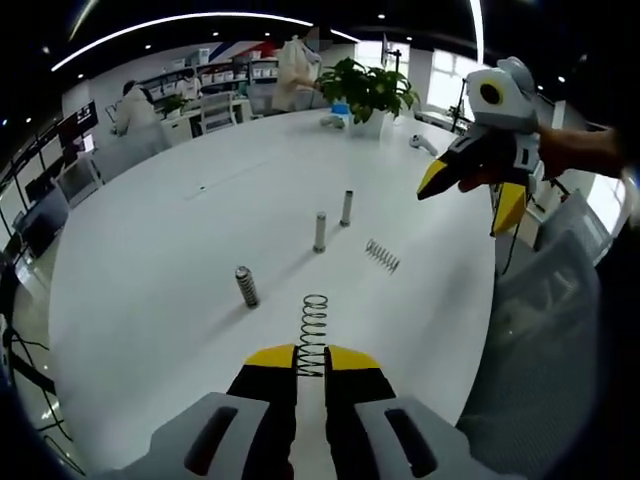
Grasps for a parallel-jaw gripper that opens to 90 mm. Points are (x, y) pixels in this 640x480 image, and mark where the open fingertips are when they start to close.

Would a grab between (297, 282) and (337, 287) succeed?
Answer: No

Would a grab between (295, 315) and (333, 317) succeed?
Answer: Yes

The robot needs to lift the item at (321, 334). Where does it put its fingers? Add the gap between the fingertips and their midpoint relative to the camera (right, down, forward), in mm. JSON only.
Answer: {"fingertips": [[292, 315], [335, 317]], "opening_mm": 47, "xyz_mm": [0, 73, 220]}

